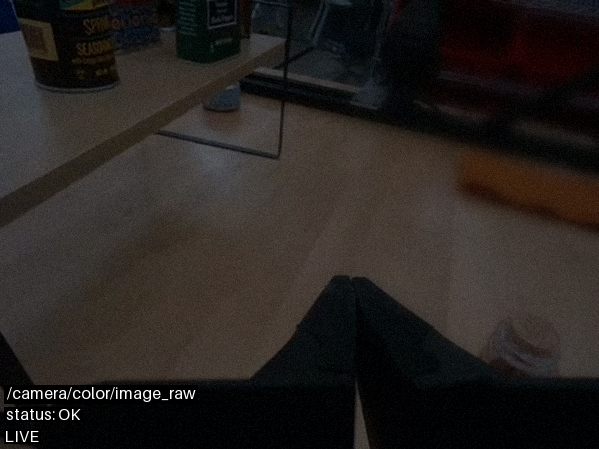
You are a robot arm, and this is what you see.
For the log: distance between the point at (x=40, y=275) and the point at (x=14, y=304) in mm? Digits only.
32
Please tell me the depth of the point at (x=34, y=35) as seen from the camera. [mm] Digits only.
218
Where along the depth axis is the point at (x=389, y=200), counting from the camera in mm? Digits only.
461
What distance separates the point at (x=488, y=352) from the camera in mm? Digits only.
255
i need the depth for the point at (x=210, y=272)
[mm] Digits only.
336
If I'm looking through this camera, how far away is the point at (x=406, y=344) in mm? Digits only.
68
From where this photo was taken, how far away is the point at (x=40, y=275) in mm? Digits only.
317
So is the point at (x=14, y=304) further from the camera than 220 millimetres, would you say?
yep
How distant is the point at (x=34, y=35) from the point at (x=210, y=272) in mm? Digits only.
194
